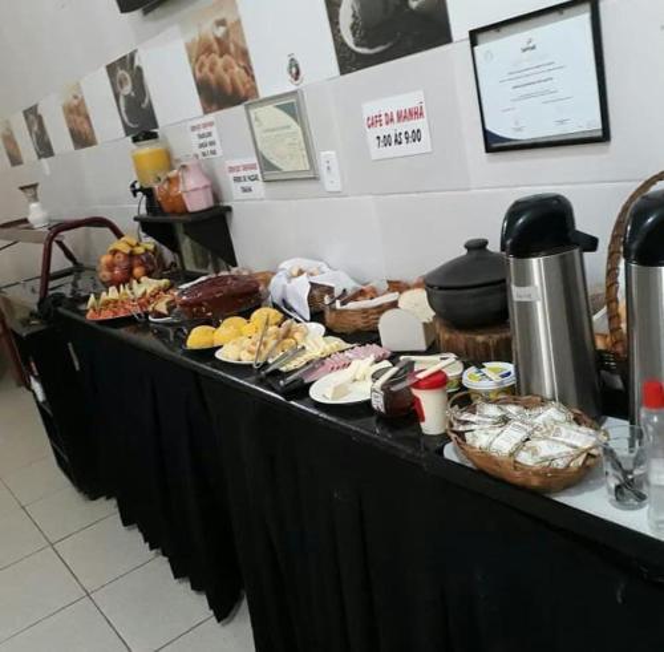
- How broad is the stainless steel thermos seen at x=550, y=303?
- The width across the stainless steel thermos seen at x=550, y=303 works out to 0.13 meters.
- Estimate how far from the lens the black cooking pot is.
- The distance between the lens and the black cooking pot is 1.99 meters.
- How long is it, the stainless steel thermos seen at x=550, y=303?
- In real life, the stainless steel thermos seen at x=550, y=303 is about 0.36 meters long.
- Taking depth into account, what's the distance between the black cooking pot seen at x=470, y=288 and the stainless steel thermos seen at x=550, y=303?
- The 3D distance between the black cooking pot seen at x=470, y=288 and the stainless steel thermos seen at x=550, y=303 comes to 0.25 meters.
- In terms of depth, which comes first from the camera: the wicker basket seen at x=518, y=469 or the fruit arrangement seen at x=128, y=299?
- For the wicker basket seen at x=518, y=469 versus the fruit arrangement seen at x=128, y=299, closer to the camera is the wicker basket.
